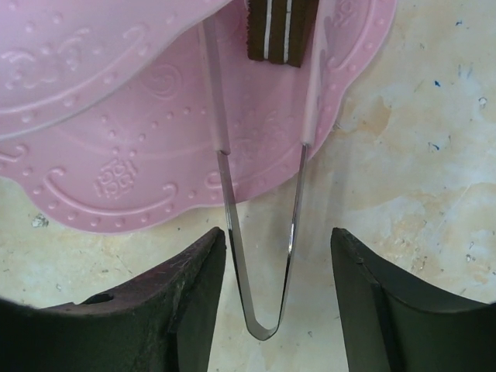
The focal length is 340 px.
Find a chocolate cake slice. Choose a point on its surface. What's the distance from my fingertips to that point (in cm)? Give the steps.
Where the fingertips would meet: at (280, 234), depth ≈ 14.9 cm
Chocolate cake slice: at (280, 18), depth ≈ 17.2 cm
Forward = object depth - fingertip depth = 17.2 - 14.9 = 2.3 cm
Right of the fingertips ≈ 0.0 cm
Down from the fingertips ≈ -10.8 cm
Total distance = sqrt(forward^2 + right^2 + down^2) = sqrt(2.3^2 + 0.0^2 + (-10.8)^2) = 11.0 cm
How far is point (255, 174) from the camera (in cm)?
17.9
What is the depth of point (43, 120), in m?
0.078
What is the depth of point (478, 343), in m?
0.044
